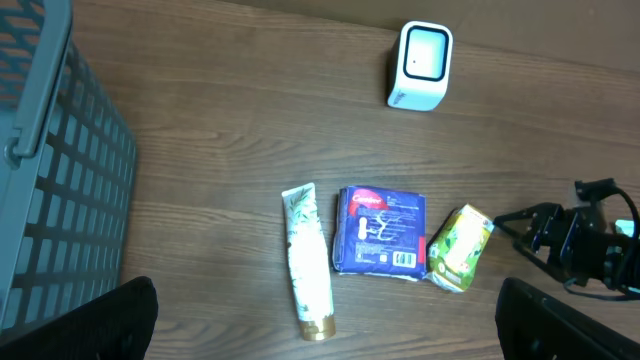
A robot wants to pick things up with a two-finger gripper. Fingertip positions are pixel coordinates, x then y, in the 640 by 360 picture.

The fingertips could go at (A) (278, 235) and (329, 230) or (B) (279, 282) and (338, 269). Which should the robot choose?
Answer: A

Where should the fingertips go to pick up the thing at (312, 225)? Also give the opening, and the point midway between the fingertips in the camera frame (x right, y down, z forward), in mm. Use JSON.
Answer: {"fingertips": [[285, 275], [331, 272]], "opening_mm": 66, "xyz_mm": [-19, 134, 468]}

